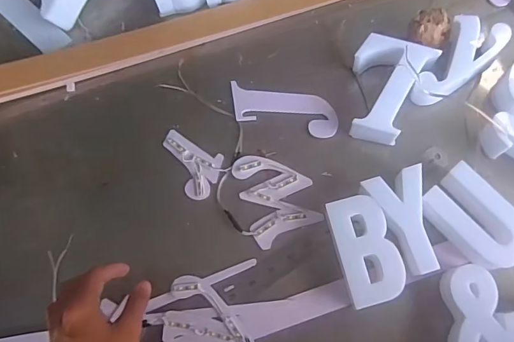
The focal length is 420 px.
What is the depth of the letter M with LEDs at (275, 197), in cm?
48.7
